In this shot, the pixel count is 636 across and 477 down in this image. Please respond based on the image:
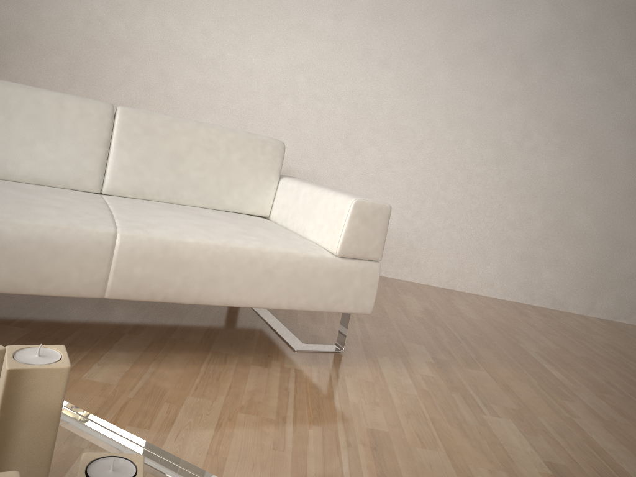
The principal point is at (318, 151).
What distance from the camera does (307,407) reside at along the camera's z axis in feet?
4.95

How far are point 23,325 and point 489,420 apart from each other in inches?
57.5

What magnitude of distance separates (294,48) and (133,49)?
1.07 meters

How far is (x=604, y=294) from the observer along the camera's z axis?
368cm

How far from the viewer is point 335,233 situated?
6.00ft

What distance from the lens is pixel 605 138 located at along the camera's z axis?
12.1 feet

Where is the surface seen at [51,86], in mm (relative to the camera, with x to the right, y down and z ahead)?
(-1765, -430, 3607)

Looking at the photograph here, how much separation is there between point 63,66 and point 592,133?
359cm

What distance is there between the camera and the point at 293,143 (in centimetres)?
364

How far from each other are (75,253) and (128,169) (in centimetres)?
67

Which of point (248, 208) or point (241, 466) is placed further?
point (248, 208)

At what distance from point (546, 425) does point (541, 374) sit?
1.77ft

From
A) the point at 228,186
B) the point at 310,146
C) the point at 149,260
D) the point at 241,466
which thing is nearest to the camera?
the point at 241,466

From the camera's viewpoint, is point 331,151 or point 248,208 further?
point 331,151

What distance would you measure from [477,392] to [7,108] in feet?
6.28

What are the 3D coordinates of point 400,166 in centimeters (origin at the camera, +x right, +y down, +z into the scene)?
(55, 10, 366)

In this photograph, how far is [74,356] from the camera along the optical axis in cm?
154

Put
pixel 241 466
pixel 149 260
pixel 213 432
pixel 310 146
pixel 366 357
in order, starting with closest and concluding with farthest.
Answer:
pixel 241 466
pixel 213 432
pixel 149 260
pixel 366 357
pixel 310 146

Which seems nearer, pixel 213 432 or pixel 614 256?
pixel 213 432

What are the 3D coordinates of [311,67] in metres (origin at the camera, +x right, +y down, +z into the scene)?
(-0.04, -0.56, 3.65)

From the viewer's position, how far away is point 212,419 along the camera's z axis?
1340 millimetres

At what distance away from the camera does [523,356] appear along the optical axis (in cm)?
242

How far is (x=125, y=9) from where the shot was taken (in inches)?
143
